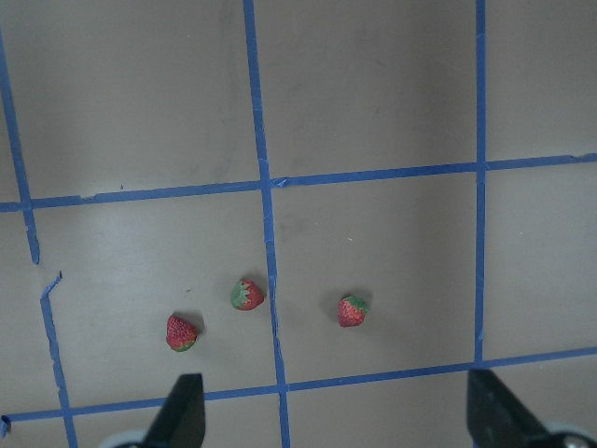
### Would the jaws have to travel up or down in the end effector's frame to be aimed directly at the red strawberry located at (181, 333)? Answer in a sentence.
Move down.

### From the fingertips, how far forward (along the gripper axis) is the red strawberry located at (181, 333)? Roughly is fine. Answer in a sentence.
That'd be 28 centimetres.

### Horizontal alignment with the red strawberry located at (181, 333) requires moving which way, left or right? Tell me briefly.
Left, as far as I can tell.

